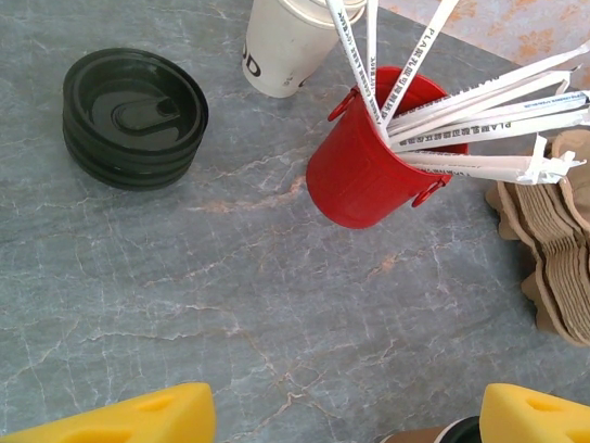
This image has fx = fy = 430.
is the cream paper cups at x=284, y=33 too far away for the fingertips if they can only reach 200 millimeters?
(1) Yes
(2) No
(1) Yes
In the wrist camera image, does the nested brown pulp cup carriers at x=586, y=244 need to be moved right or left to be at the white paper-wrapped straws at x=478, y=104?
(1) right
(2) left
(2) left
Considering only the image's vertical axis, to reach the nested brown pulp cup carriers at x=586, y=244, which way does the white paper-wrapped straws at x=478, y=104 need to move?
(1) down
(2) up
(1) down
